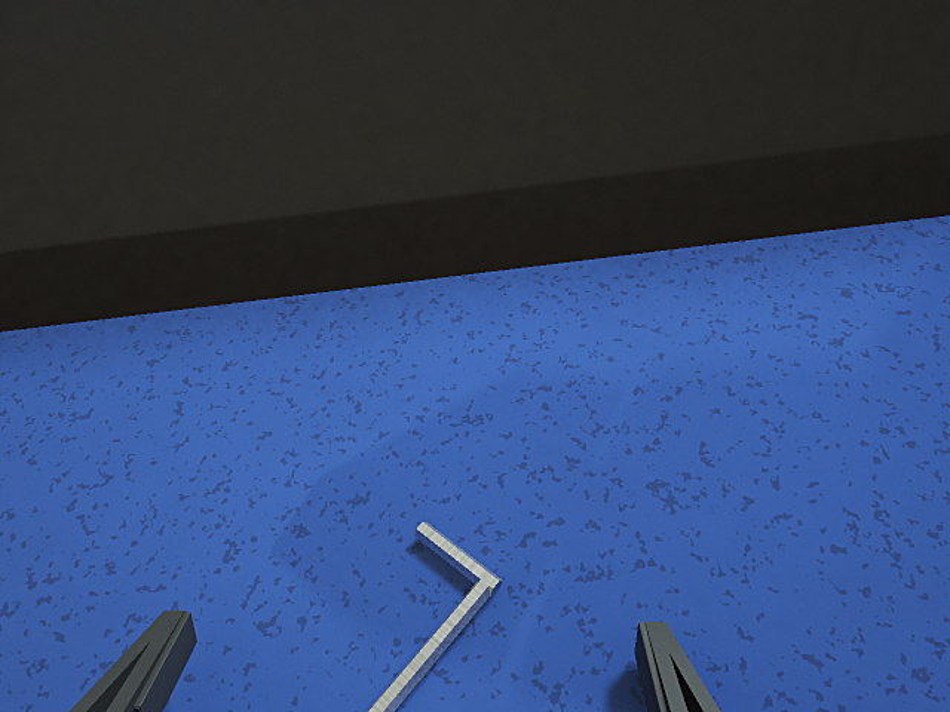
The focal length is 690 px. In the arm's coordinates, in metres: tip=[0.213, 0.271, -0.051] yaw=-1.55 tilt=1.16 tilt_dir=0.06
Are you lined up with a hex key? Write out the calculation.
Hex key: pixel (449, 625)
Where the gripper would land, going straight down: (421, 648)
Offset right in the picture ≈ 0.006 m
Offset up in the picture ≈ 0.003 m
Picture right, in the arm's axes = (cos(yaw), sin(yaw)) = (cos(-1.55), sin(-1.55)) = (0.021, -1.000)
Picture up, in the arm's axes = (-sin(yaw), cos(yaw)) = (1.000, 0.021)
Move = offset right × picture right + offset up × picture up = 0.006 × (0.021, -1.000) + 0.003 × (1.000, 0.021) = (0.003, -0.006) m
New position = tip + move = (0.213, 0.271) + (0.003, -0.006) = (0.216, 0.265) m
Distance to move = √(0.003² + (-0.006)²) = 0.007 m
Lined up (within 0.02 m)? 0.007 < 0.02, so yes
